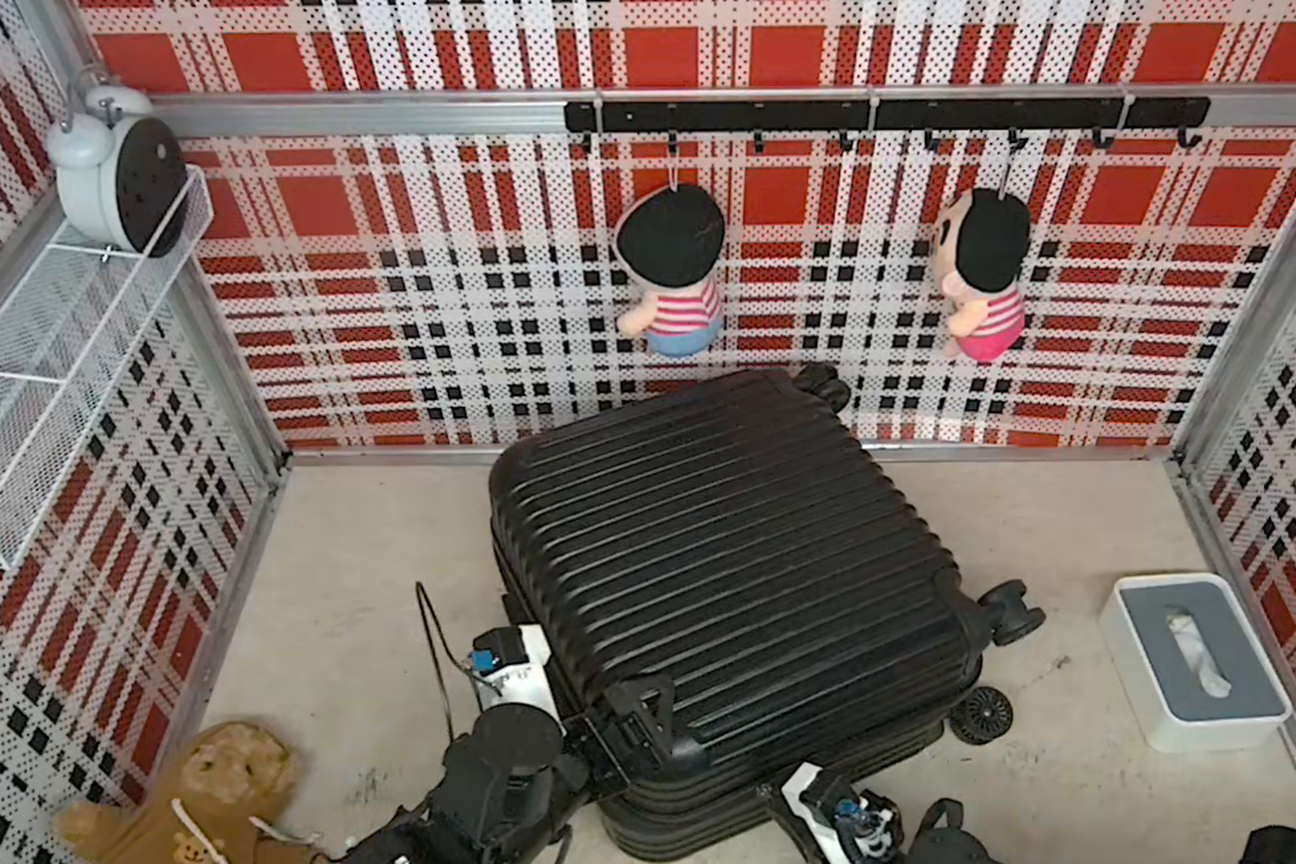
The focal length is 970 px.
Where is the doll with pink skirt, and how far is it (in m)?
(985, 240), 0.976 m
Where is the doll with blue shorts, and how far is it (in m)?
(667, 236), 0.939 m
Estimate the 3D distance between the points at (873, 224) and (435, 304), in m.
0.503
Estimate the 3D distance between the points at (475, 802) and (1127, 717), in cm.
71.2
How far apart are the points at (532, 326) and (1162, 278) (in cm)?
72.4
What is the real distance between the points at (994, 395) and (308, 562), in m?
0.873
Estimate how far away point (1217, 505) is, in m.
1.239
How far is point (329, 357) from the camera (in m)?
1.172
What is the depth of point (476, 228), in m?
1.041
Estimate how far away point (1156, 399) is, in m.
1.231
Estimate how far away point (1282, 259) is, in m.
1.045
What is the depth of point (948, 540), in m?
0.885
